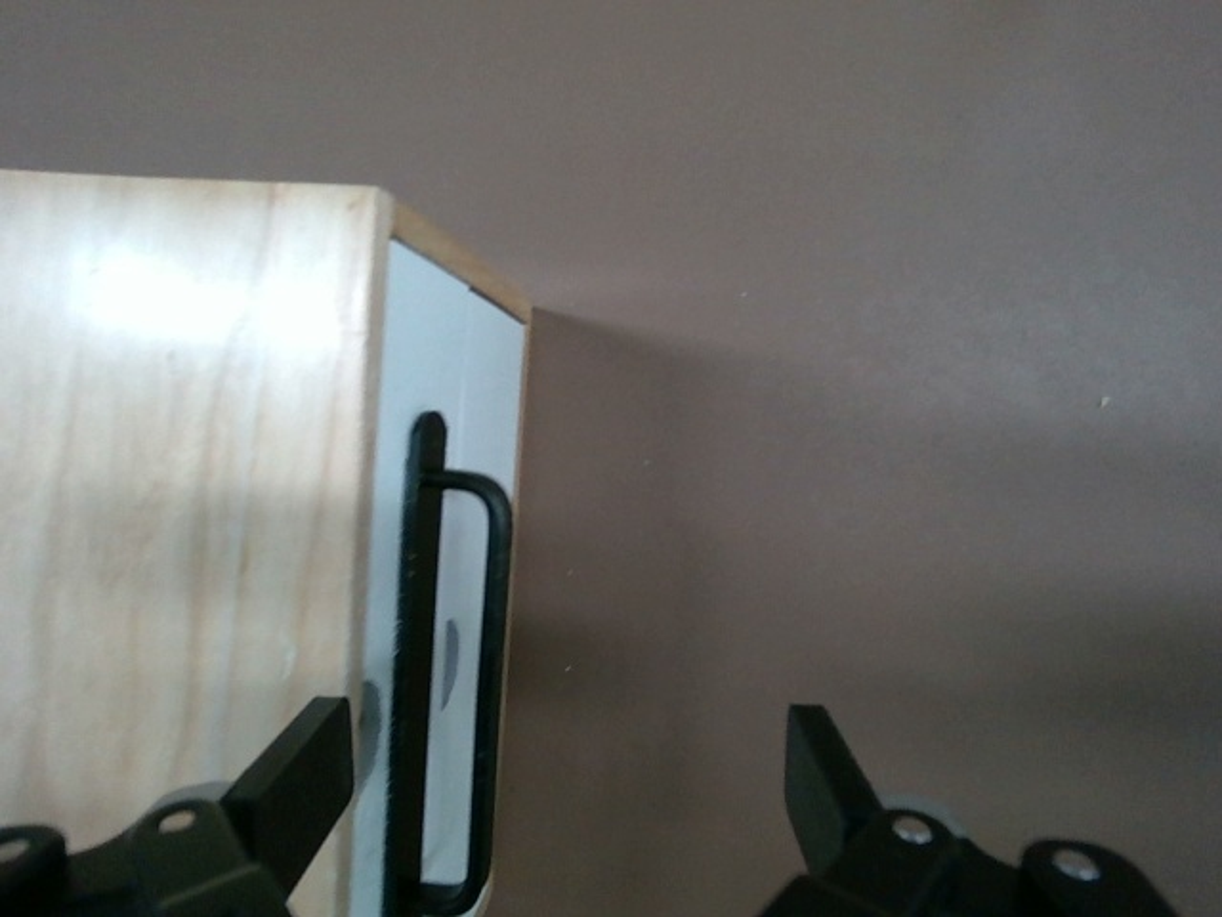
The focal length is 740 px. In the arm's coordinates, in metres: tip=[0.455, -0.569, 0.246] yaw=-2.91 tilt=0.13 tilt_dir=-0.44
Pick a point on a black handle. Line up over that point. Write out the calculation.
Black handle: pixel (409, 753)
Where the gripper would land: (646, 572)
Offset right in the picture ≈ -0.070 m
Offset up in the picture ≈ -0.035 m
Picture right, in the arm's axes = (cos(yaw), sin(yaw)) = (cos(-2.91), sin(-2.91)) = (-0.973, -0.230)
Picture up, in the arm's axes = (-sin(yaw), cos(yaw)) = (0.230, -0.973)
Move = offset right · picture right + offset up · picture up = -0.070 · (-0.973, -0.230) + (-0.035) · (0.230, -0.973) = (0.060, 0.050) m
Target = tip + move = (0.455, -0.569) + (0.060, 0.050) = (0.515, -0.519) m
Distance to move = √(0.060² + 0.050²) = 0.078 m
Lined up already (within 0.02 m)? 0.078 ≥ 0.02, so no
